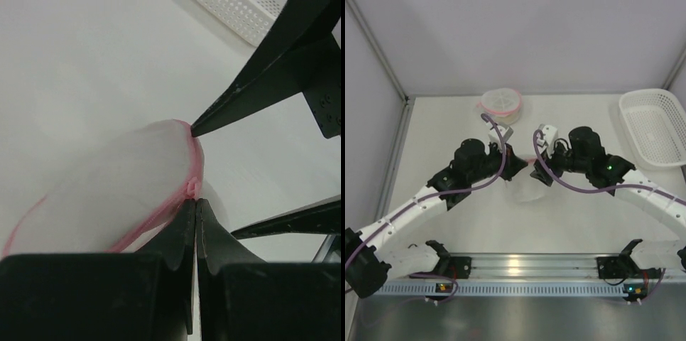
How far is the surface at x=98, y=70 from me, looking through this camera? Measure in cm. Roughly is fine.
43 centimetres
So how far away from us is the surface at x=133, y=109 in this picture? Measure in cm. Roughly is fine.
42 centimetres
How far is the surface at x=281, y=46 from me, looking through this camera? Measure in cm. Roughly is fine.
13 centimetres
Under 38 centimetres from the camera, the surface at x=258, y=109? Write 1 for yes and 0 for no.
1
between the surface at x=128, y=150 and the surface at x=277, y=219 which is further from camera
the surface at x=128, y=150
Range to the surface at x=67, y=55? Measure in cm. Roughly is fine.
42 centimetres
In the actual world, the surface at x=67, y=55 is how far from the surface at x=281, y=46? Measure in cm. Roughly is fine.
38 centimetres
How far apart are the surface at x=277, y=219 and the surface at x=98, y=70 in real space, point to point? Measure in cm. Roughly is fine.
37 centimetres
